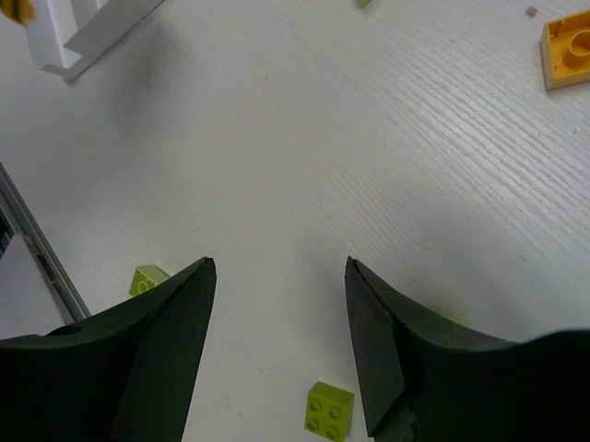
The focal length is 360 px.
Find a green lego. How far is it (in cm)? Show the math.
Location: (329, 411)
Opposite edges: (306, 408), (352, 415)
Apparent size = sqrt((352 - 306)^2 + (415 - 408)^2) = 47 px
True size ≈ 3.6 cm
Depth = focal length * true size / apparent size = 360 * 3.6 / 47 = 27.6 cm
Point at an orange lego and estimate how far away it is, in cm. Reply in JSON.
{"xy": [570, 49], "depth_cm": 19.0}
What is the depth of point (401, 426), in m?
0.076
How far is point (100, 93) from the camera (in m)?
0.399
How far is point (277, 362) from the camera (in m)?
0.309
